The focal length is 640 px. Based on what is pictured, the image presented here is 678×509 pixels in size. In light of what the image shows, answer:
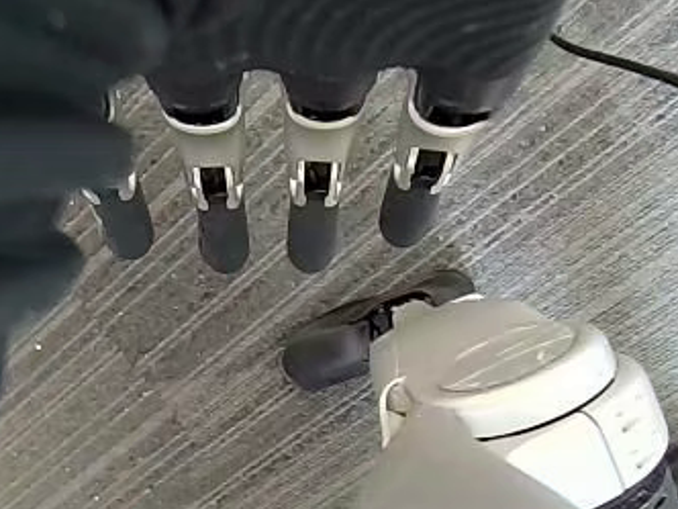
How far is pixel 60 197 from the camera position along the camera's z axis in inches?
2.45

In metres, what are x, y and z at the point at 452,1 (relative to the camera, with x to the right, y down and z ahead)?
(0.013, -0.029, 0.084)

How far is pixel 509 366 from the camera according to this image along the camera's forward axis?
276mm

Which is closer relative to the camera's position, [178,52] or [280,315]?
[178,52]

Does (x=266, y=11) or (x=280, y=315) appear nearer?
(x=266, y=11)

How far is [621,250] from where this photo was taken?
60.7 cm

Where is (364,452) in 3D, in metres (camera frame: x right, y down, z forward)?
(0.027, 0.203, 0.644)

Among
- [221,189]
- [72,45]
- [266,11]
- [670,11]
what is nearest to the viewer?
[72,45]

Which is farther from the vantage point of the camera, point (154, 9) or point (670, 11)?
point (670, 11)

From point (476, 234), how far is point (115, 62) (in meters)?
0.570

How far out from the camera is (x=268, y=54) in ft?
0.299

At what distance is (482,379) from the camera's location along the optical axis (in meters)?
0.278

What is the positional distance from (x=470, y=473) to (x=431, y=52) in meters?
0.127

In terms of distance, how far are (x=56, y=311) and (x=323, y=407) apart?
0.982 feet

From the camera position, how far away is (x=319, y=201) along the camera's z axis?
0.187 meters

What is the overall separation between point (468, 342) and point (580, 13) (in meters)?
0.381

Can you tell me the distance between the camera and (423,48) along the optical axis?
0.095m

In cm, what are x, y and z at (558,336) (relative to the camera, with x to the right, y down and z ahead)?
(8.9, 3.5, 27.7)

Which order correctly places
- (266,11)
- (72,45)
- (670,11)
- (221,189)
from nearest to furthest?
(72,45) < (266,11) < (221,189) < (670,11)

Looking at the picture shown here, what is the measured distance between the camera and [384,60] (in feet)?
0.320

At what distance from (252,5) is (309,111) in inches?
3.12

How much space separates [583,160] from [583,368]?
0.377 metres

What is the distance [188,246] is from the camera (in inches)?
24.94
